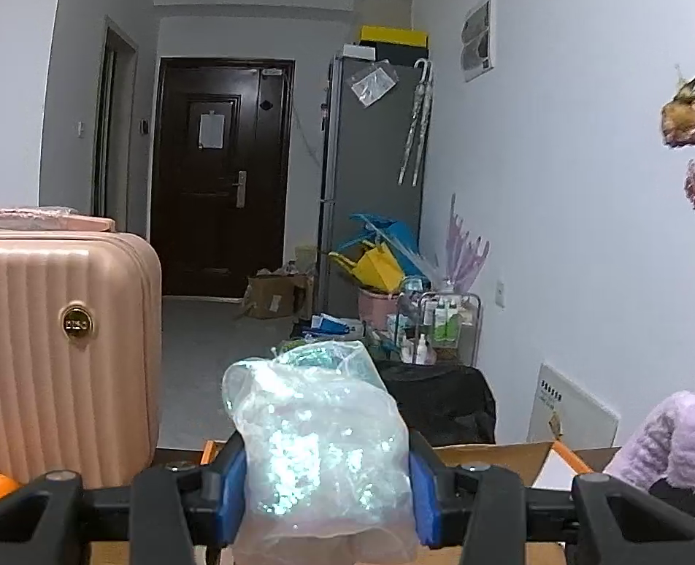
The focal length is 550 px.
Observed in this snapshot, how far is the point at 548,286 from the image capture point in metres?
1.553

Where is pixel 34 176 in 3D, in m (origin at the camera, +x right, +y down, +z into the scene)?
(-1.518, -0.536, 2.323)

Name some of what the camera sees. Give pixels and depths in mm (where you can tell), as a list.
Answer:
- pink ribbed case (4, 352): 384 mm
- open cardboard box (487, 455)
- clear plastic bag (323, 447)

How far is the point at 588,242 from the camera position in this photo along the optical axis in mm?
1347

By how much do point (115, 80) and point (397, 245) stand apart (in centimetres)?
260.3

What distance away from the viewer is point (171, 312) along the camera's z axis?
418.6cm

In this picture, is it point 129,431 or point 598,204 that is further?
point 598,204

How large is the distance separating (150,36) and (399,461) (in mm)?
4777

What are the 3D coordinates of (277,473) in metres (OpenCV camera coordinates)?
(-0.016, 0.043, 0.118)

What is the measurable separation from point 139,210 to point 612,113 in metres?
3.852

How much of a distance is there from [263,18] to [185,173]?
5.038 ft

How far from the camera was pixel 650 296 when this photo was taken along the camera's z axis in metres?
1.069

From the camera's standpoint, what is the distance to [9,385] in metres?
0.389

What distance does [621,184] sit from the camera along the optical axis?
1.194 metres

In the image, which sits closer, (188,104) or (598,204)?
(598,204)

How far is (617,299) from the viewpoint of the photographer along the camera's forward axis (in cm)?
119.8

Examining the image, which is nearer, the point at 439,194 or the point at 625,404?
the point at 625,404

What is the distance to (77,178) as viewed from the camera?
2.871 metres
